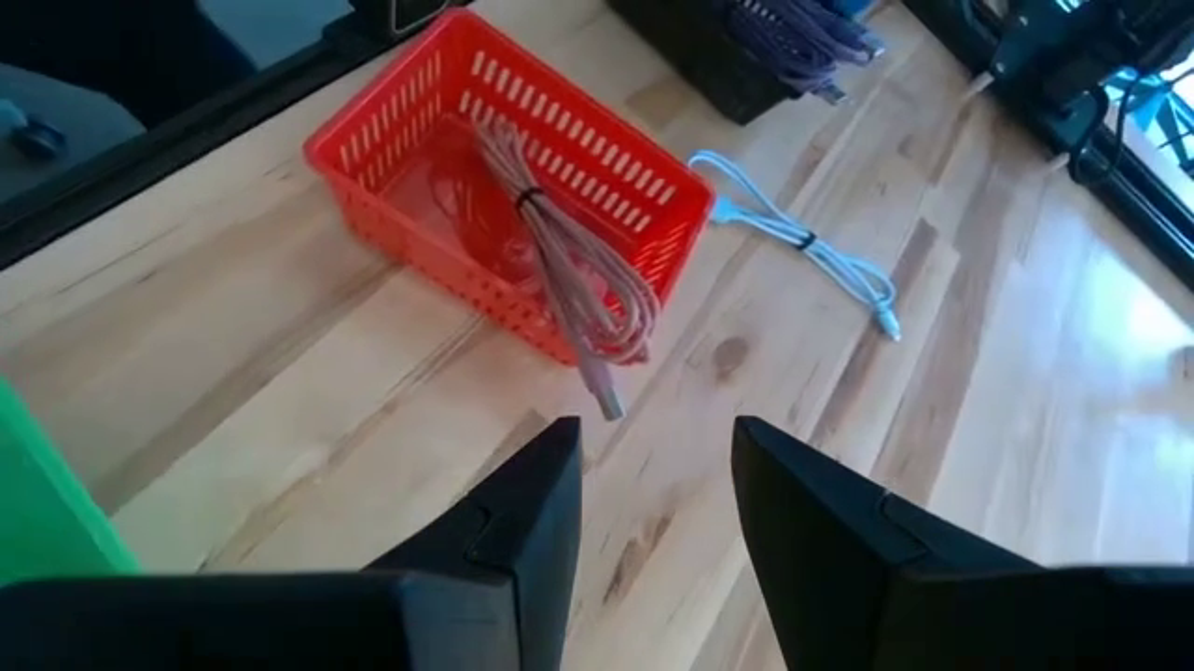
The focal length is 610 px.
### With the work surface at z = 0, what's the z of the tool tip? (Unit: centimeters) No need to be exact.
17

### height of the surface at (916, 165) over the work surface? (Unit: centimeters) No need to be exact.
0

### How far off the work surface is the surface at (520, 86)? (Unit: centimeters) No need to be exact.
4

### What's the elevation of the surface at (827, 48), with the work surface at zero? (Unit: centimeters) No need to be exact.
7

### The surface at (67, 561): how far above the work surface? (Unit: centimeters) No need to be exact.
5

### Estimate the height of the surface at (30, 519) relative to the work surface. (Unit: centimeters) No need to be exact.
5

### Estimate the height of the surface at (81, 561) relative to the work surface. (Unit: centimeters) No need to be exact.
5

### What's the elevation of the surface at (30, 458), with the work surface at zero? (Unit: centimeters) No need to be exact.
6

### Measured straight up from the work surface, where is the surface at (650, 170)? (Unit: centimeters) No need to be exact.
5

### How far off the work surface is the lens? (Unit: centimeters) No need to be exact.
27

